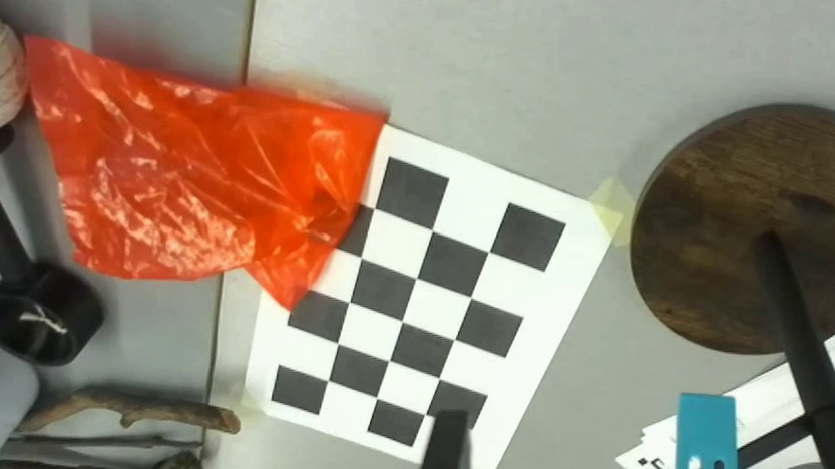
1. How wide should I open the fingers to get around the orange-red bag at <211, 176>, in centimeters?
18.5cm
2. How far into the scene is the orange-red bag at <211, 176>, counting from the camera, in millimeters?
460mm
